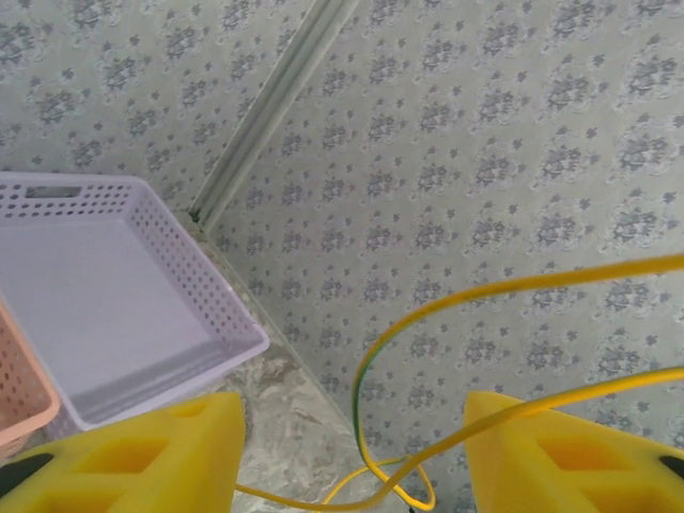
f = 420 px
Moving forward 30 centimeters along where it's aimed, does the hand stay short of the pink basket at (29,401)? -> no
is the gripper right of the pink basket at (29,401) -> yes
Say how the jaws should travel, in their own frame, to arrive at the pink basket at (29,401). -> 28.7 centimeters left; 20.3 centimeters down; 20.6 centimeters forward
